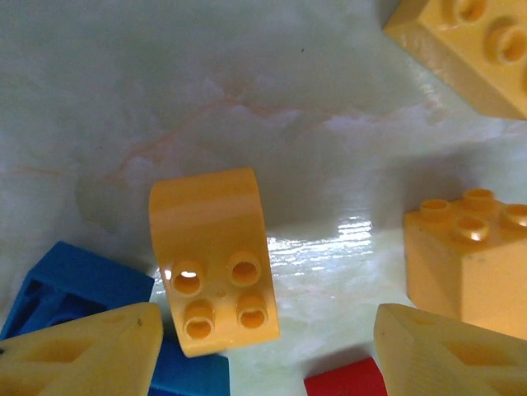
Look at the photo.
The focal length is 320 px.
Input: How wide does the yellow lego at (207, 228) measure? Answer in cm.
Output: Somewhere near 3.1 centimeters.
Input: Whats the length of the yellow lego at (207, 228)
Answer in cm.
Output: close to 5.5 centimeters
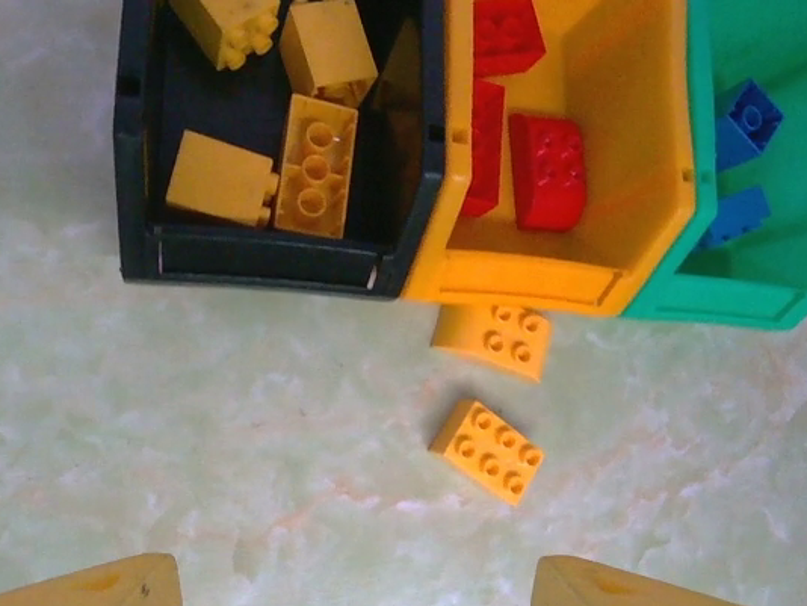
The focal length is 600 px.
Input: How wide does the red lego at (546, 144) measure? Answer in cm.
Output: Somewhere near 3.6 centimeters.
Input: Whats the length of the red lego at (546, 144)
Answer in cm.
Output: close to 5.8 centimeters
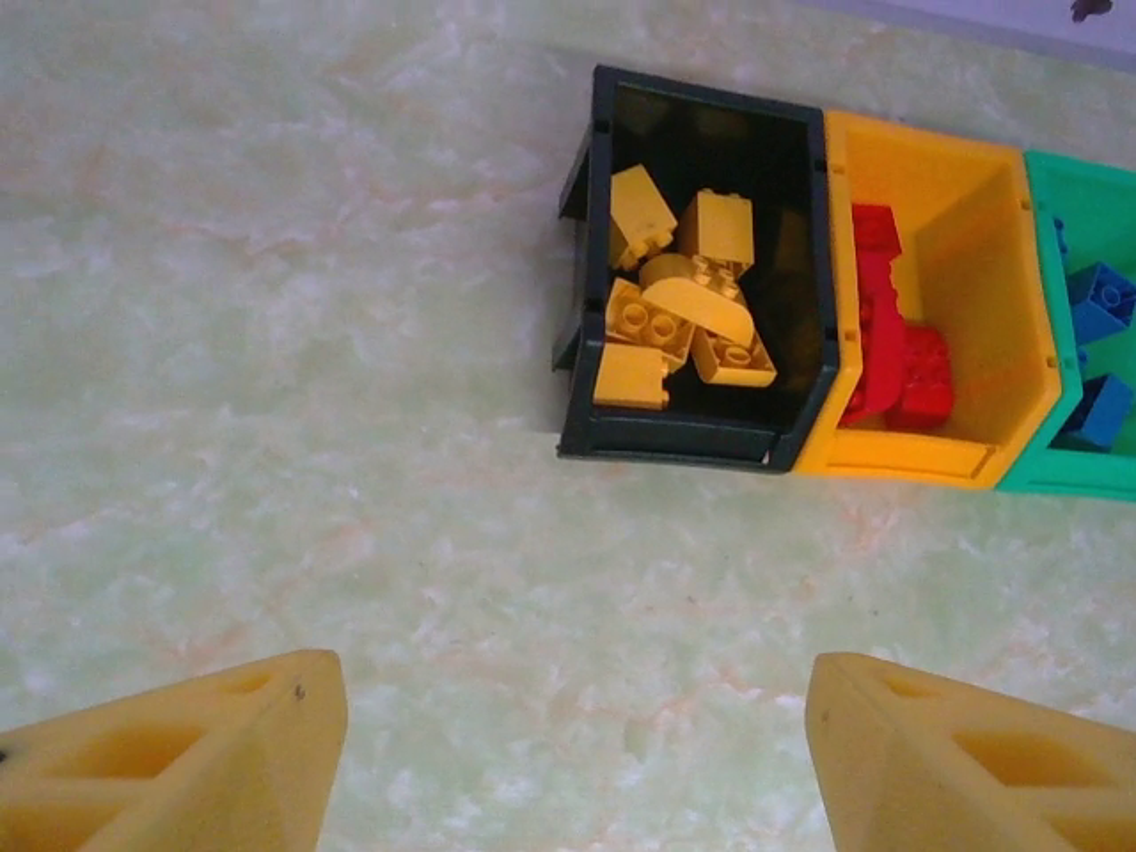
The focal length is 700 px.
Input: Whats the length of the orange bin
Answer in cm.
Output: close to 18.4 centimeters
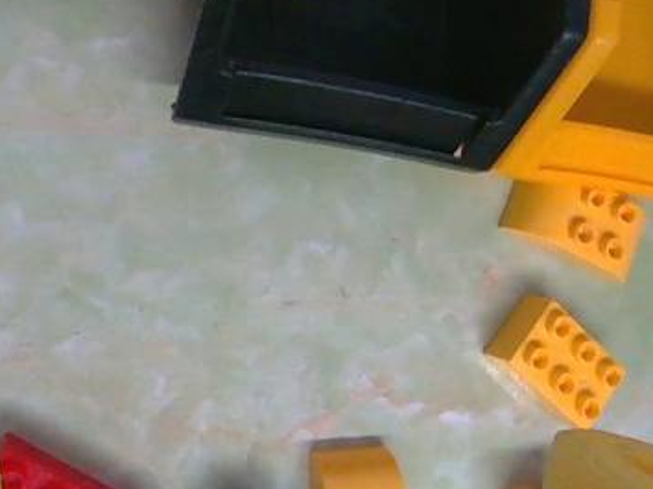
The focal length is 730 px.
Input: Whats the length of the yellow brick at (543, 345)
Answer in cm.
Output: close to 5.1 centimeters
